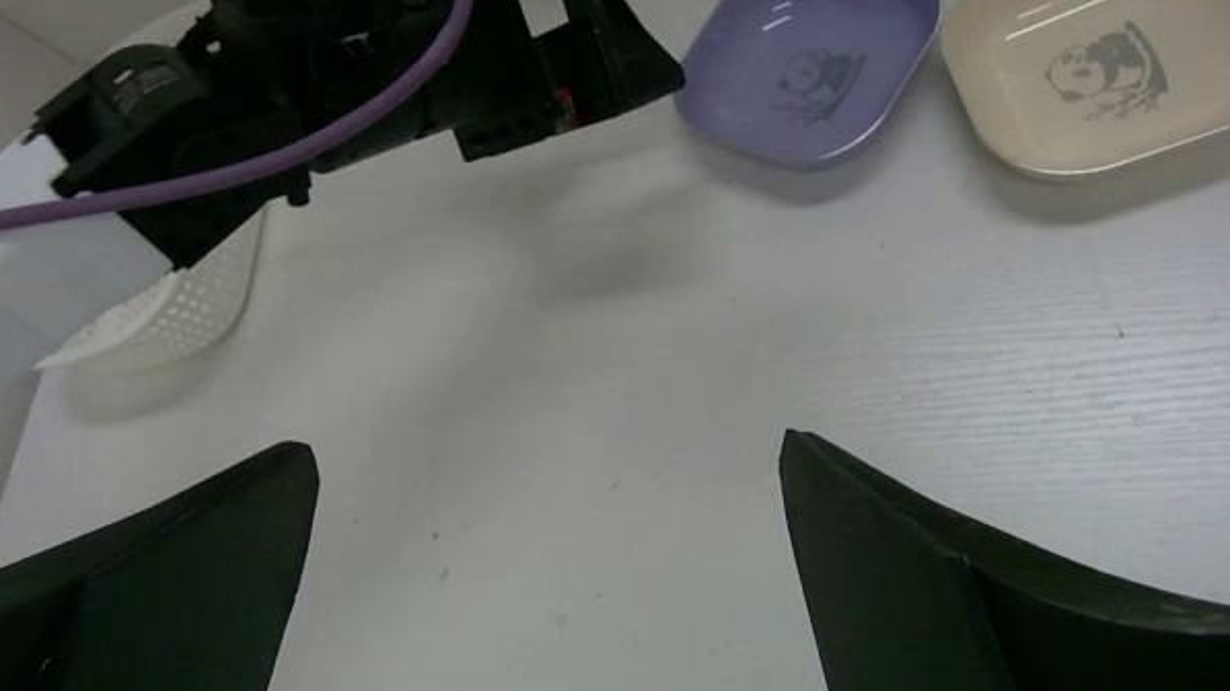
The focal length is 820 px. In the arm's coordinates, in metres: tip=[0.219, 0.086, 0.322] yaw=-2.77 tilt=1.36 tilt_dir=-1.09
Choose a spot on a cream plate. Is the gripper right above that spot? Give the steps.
Cream plate: pixel (1087, 54)
Where the gripper would land: (859, 631)
Offset right in the image ≈ 0.167 m
Offset up in the image ≈ 0.283 m
Image right, in the arm's axes = (cos(yaw), sin(yaw)) = (cos(-2.77), sin(-2.77)) = (-0.932, -0.363)
Image up, in the arm's axes = (-sin(yaw), cos(yaw)) = (0.363, -0.932)
Move = offset right * image right + offset up * image up = 0.167 * (-0.932, -0.363) + 0.283 * (0.363, -0.932) = (-0.053, -0.324) m
Target = tip + move = (0.219, 0.086) + (-0.053, -0.324) = (0.166, -0.238) m
Distance to move = sqrt((-0.053)^2 + (-0.324)^2) = 0.328 m
Lined up (within 0.02 m)? 0.328 >= 0.02, so no
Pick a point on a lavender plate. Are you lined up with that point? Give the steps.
Lavender plate: pixel (811, 46)
Where the gripper would land: (859, 631)
Offset right in the image ≈ 0.030 m (measured in the arm's xy plane; from this camera angle, the point appears left of the landing spot)
Offset up in the image ≈ 0.349 m
Image right, in the arm's axes = (cos(yaw), sin(yaw)) = (cos(-2.77), sin(-2.77)) = (-0.932, -0.363)
Image up, in the arm's axes = (-sin(yaw), cos(yaw)) = (0.363, -0.932)
Move = offset right * image right + offset up * image up = 0.030 * (-0.932, -0.363) + 0.349 * (0.363, -0.932) = (0.099, -0.336) m
Target = tip + move = (0.219, 0.086) + (0.099, -0.336) = (0.318, -0.250) m
Distance to move = sqrt(0.099^2 + (-0.336)^2) = 0.350 m
Lined up (within 0.02 m)? 0.350 >= 0.02, so no
